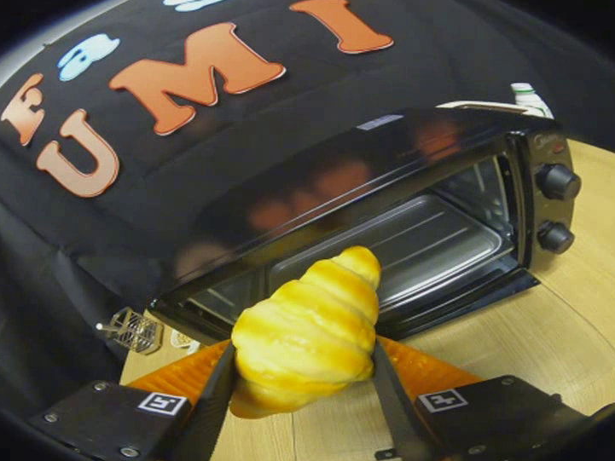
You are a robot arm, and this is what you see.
**Question:** How far from the camera would you say the point at x=113, y=123 is? A rough figure will do.
**Answer:** 60cm

**Question:** Of the point at x=483, y=287 and the point at x=187, y=86, is the latter farther from the camera? (Y/N)
**Answer:** Y

**Question:** Can you measure the point at x=113, y=123 to the point at x=202, y=118? A rough figure will do.
**Answer:** 28cm

